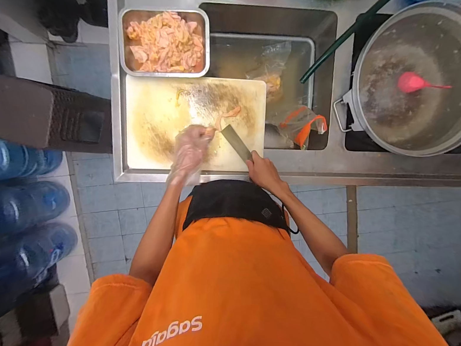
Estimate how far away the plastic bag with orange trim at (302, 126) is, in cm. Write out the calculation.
Edge pixels: (294, 143), (323, 116)
Actual size ≈ 14.4 cm
Size in pixels = sqrt((323 - 294)^2 + (143 - 116)^2) = 40 px
Focal length ≈ 200 px
Depth = focal length * actual size / size in pixels = 200 * 14.4 / 40 = 72.0 cm
